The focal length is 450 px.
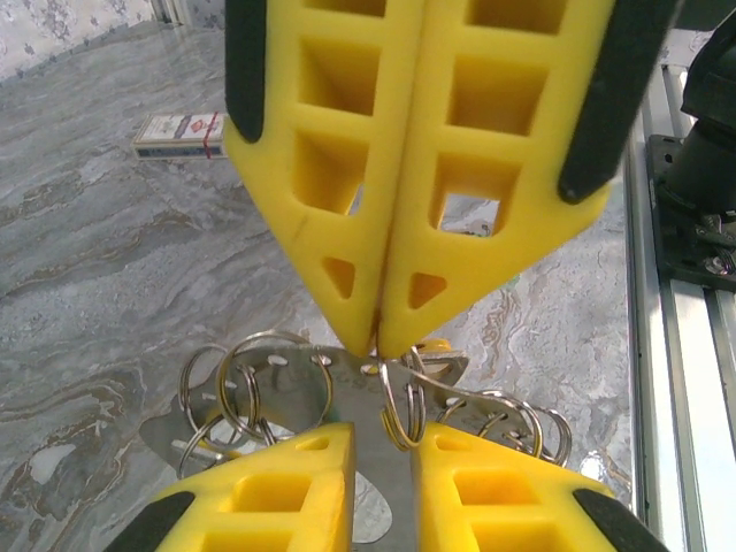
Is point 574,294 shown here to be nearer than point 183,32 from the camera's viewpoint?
Yes

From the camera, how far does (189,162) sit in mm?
428

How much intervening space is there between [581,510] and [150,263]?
342 millimetres

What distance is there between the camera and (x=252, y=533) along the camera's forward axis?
0.06 meters

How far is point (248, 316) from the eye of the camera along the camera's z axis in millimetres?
303

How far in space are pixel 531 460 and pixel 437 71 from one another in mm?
59

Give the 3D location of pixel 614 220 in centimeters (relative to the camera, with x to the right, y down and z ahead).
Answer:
(20.1, -4.7, 37.3)

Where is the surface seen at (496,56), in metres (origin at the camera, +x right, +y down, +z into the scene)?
(0.014, -0.025, 0.050)

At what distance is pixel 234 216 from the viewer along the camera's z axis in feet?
1.23

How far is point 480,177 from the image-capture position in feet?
0.20

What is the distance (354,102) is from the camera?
6.8cm

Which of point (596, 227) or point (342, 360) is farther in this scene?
point (596, 227)

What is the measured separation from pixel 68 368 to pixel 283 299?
0.451 feet

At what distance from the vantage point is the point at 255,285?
0.32 metres

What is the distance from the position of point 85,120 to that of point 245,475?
1.797 feet

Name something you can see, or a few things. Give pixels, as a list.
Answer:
- keyring [329,389]

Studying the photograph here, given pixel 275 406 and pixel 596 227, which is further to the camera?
pixel 596 227

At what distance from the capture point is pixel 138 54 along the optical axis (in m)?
0.61
